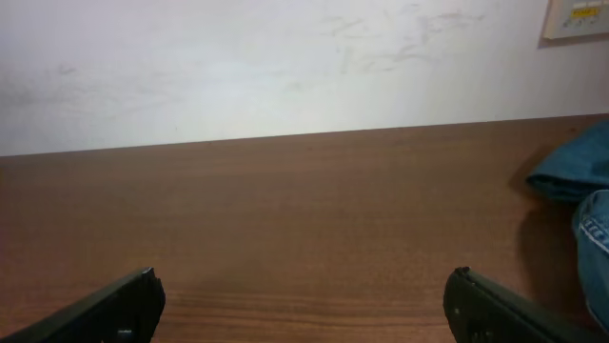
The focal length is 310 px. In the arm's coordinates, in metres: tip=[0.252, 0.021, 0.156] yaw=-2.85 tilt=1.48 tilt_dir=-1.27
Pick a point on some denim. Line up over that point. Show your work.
Denim: at (569, 177)
Going straight down, the gripper lands: below the picture
Offset right in the picture: about 0.271 m
Offset up in the picture: about 0.217 m
Picture right, in the arm's axes = (cos(yaw), sin(yaw)) = (cos(-2.85), sin(-2.85)) = (-0.958, -0.287)
Picture up, in the arm's axes = (-sin(yaw), cos(yaw)) = (0.287, -0.958)
Move = offset right * picture right + offset up * picture up = 0.271 * (-0.958, -0.287) + 0.217 * (0.287, -0.958) = (-0.197, -0.286) m
New position = tip + move = (0.252, 0.021) + (-0.197, -0.286) = (0.055, -0.265) m
Length of the move = sqrt((-0.197)^2 + (-0.286)^2) = 0.347 m
Already lined up (within 0.02 m)? 0.347 >= 0.02, so no
